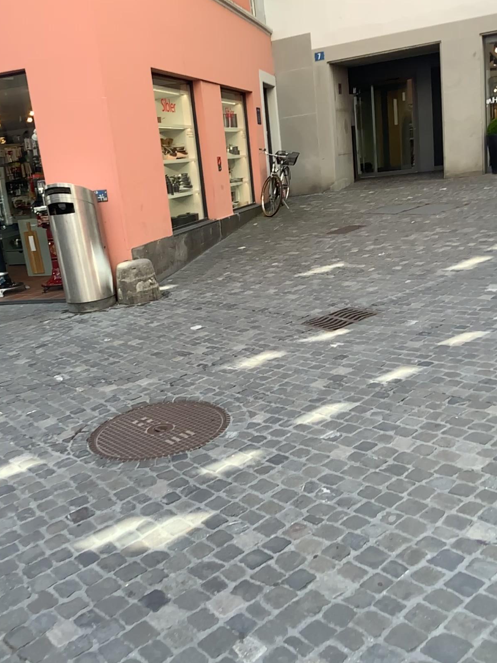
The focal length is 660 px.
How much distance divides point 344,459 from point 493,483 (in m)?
0.63

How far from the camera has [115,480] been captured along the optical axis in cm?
299

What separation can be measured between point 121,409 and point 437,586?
230 cm

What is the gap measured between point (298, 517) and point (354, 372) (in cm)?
159

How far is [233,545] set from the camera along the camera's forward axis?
93.5 inches

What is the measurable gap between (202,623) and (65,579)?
59cm

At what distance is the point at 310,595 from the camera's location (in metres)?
2.05

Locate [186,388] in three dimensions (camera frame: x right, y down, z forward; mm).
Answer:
(-384, 351, 4093)

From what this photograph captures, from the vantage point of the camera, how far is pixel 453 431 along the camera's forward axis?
298 cm

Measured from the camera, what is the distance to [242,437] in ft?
10.7

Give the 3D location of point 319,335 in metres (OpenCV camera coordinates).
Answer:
(0.52, 0.03, 4.79)

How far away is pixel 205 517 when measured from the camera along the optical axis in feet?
8.48

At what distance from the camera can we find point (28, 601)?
2.22 metres

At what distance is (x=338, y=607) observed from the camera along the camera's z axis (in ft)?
6.48

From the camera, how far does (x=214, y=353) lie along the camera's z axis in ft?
15.5

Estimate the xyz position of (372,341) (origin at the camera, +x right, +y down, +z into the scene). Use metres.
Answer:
(0.84, 0.07, 4.47)
